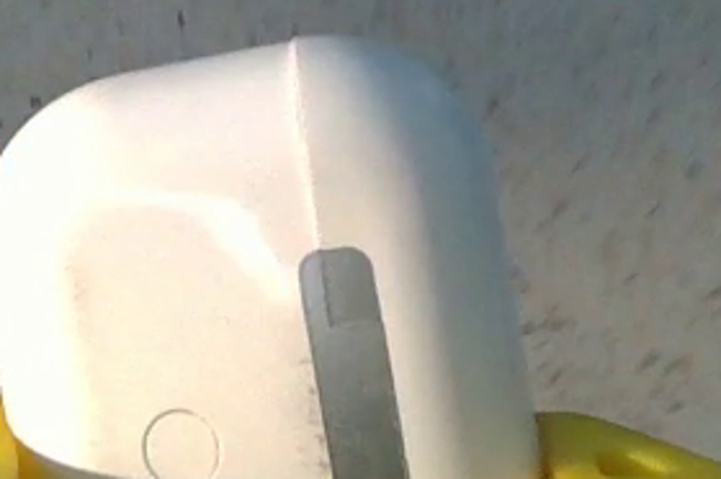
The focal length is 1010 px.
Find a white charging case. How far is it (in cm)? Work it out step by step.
Position in the image: (266, 390)
Edges: (16, 436), (521, 351)
Span in the image = √((521 − 16)² + (436 − 351)²) = 512 px
True span ≈ 4.0 cm
Distance = focal length × true span ÷ span in the image = 1010 × 4.0 ÷ 512 = 7.9 cm
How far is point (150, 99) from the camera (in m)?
0.083
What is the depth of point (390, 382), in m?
0.074
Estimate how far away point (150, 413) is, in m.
0.076
